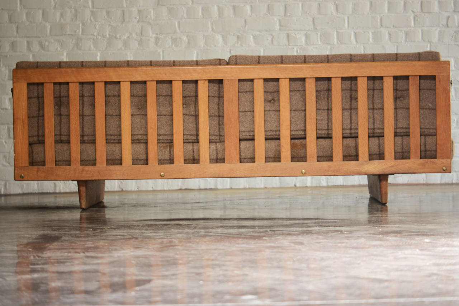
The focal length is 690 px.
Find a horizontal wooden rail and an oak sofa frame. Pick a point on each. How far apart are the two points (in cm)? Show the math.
Horizontal wooden rail: pixel (232, 169), depth ≈ 325.6 cm
Oak sofa frame: pixel (231, 122), depth ≈ 326.4 cm
Offset across the image ≈ 22.1 cm
Depth offset = 326.4 - 325.6 = 0.8 cm
Total distance = √(offset across the image² + depth offset²) = √(22.1² + 0.8²) = 22.1 cm
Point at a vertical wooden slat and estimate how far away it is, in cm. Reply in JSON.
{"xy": [20, 124], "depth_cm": 330.5}
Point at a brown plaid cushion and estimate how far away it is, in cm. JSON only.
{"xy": [327, 97], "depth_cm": 327.8}
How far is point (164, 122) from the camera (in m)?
3.29
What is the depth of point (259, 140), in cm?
326.4
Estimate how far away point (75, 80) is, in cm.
330.1
